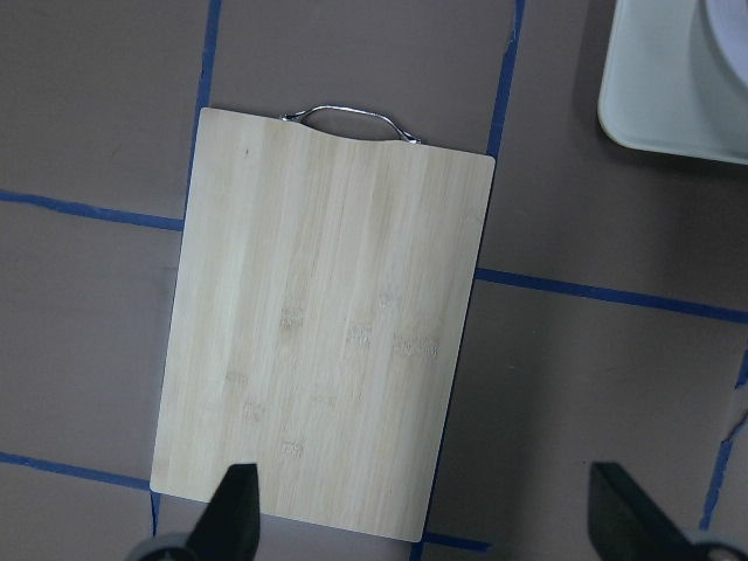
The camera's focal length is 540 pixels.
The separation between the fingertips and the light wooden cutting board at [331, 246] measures 30.6 centimeters.
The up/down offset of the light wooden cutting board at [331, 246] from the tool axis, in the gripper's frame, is 5.5 centimeters up.
